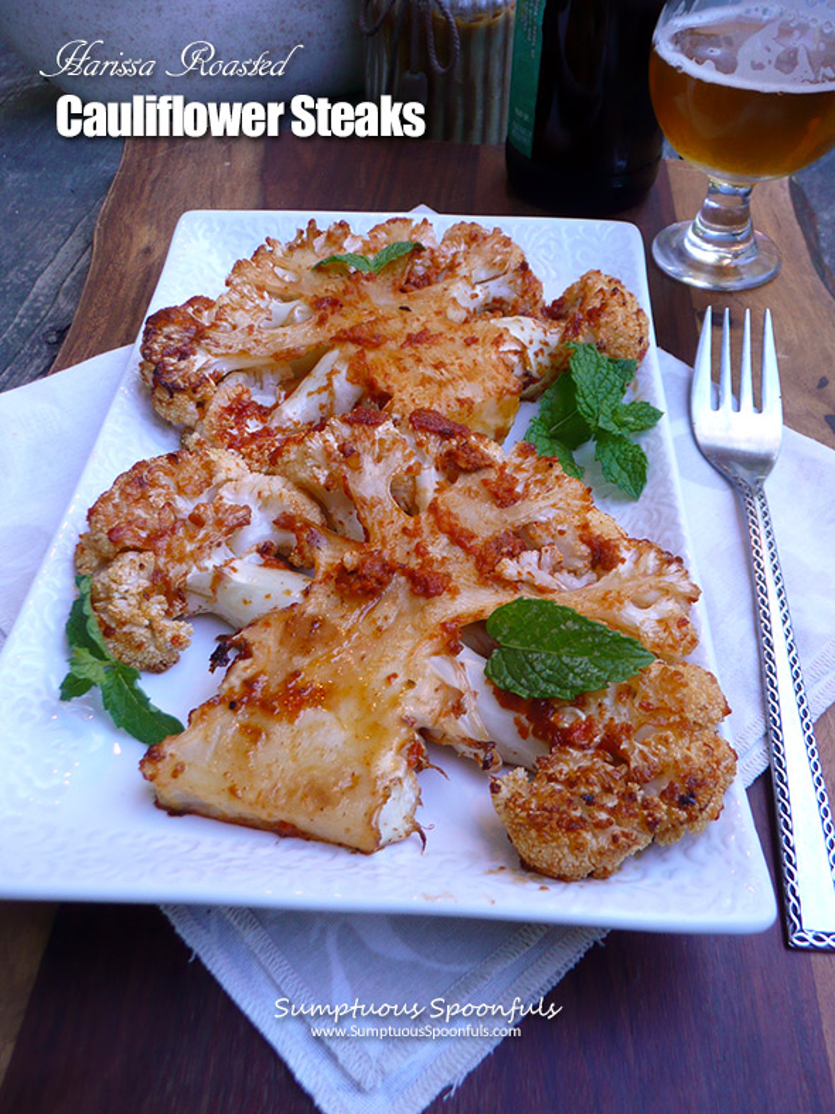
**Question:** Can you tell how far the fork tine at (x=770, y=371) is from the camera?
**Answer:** About 49.9 cm.

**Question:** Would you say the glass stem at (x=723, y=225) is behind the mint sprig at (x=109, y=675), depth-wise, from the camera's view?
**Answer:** Yes.

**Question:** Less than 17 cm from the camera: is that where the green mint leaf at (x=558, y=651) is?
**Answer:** No.

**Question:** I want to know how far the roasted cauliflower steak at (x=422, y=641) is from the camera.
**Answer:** About 38.0 cm.

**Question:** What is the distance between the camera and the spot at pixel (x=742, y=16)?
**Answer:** About 50.7 cm.

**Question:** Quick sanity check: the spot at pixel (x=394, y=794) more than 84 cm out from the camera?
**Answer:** No.

